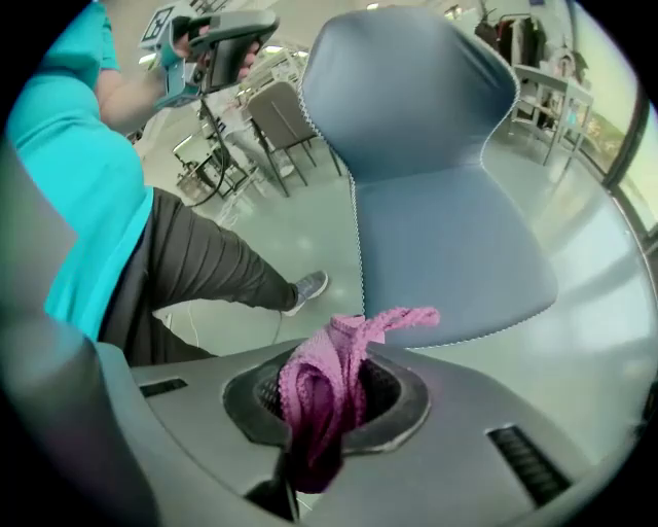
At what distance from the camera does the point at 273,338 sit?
0.735 meters

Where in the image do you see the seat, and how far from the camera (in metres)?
(452, 257), 0.222 metres

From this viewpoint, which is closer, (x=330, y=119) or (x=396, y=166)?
(x=330, y=119)

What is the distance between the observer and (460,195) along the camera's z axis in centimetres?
26.1

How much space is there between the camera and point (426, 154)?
288 millimetres

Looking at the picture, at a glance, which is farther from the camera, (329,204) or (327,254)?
(329,204)

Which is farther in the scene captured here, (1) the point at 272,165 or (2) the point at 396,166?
(1) the point at 272,165

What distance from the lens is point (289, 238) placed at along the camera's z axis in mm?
1067

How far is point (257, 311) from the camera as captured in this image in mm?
853

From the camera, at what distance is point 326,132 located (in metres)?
0.252

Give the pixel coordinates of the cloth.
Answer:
[327,383]

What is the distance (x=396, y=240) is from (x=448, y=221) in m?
0.112

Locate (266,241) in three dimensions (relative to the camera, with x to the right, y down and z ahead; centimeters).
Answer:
(-51.0, -16.4, 116.2)

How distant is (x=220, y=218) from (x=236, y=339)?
183.9 cm

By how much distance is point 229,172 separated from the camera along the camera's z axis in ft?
9.798

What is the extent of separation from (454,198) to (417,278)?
0.674 feet

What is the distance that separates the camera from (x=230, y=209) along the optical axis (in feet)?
6.178

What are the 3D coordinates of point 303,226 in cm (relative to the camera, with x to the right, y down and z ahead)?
(-19.4, -24.8, 106.3)

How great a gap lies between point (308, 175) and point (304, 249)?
3.064 feet
